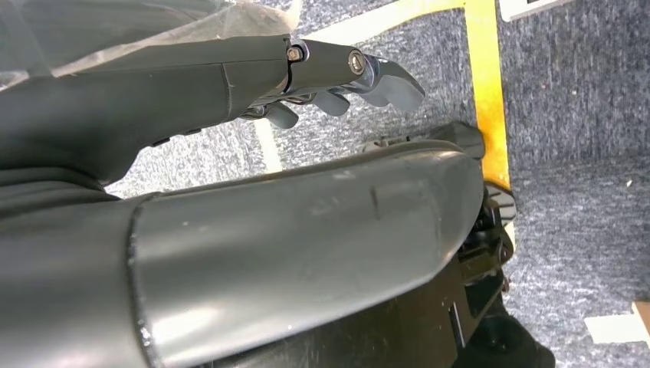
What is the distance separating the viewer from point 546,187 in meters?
0.55

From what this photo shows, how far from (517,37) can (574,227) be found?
1.084ft

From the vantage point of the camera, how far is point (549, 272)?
0.60 m

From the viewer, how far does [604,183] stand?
20.33 inches

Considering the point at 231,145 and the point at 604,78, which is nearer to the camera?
the point at 604,78

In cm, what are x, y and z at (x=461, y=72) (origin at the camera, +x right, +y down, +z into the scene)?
(22.5, -18.0, 54.4)

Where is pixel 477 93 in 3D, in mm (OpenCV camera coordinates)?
(250, -144, 543)

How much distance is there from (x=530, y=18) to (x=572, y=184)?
271 millimetres

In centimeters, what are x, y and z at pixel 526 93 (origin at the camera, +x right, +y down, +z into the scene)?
(31.6, -13.8, 51.4)

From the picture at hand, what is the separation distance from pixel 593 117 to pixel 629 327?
0.39 meters

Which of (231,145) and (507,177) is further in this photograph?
(231,145)

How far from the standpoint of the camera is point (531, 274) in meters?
0.62

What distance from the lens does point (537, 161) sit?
0.54 meters

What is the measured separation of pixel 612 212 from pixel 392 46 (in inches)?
17.74

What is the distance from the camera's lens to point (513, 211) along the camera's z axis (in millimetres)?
581

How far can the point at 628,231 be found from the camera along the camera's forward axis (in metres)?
0.53

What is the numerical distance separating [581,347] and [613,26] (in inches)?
22.58

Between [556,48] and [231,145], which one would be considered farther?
[231,145]

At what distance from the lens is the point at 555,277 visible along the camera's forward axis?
60.2 centimetres

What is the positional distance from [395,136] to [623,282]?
0.46 metres

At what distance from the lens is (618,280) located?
0.56 m
